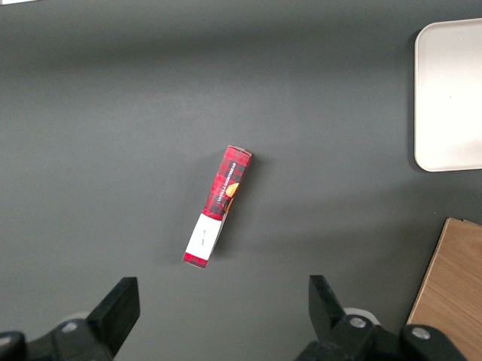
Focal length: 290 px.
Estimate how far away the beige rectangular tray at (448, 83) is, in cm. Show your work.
True size ≈ 26.3 cm
Opposite edges: (448, 22), (448, 171)
Apparent size = 171 - 22 = 149 px
Depth = focal length * true size / apparent size = 290 * 26.3 / 149 = 51.2 cm
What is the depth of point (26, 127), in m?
0.559
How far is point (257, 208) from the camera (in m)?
0.566
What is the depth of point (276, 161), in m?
0.553
